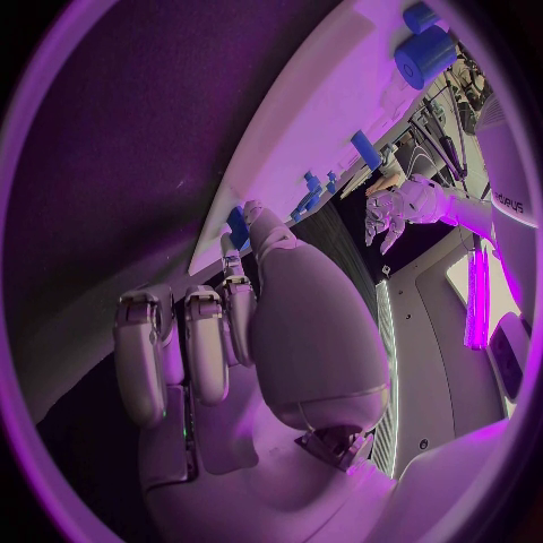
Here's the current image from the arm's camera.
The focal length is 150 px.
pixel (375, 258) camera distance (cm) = 235
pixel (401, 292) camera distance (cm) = 182
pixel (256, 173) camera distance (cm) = 8
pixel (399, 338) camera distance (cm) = 133
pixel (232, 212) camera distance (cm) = 13
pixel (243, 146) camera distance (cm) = 8
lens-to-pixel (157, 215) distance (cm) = 7
